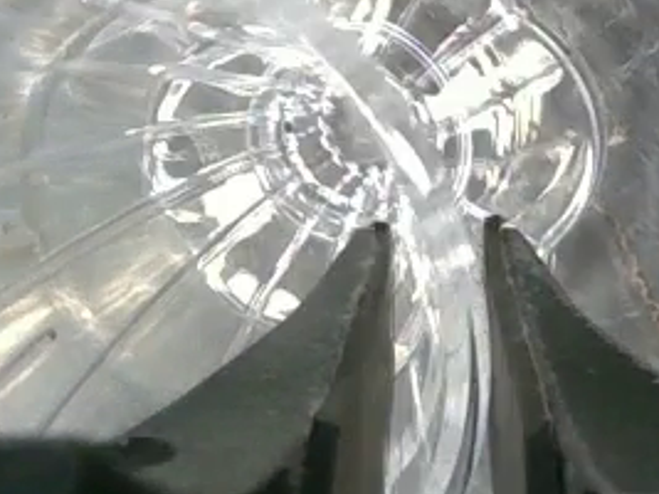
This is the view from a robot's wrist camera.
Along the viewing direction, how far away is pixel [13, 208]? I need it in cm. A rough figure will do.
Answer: 26 cm
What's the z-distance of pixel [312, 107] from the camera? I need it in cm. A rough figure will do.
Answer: 22 cm
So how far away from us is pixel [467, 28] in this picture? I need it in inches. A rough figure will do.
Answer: 8 in
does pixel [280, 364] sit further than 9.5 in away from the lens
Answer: no
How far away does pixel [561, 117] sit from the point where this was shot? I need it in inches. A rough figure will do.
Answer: 8 in
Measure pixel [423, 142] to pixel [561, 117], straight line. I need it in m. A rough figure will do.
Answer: 0.03 m
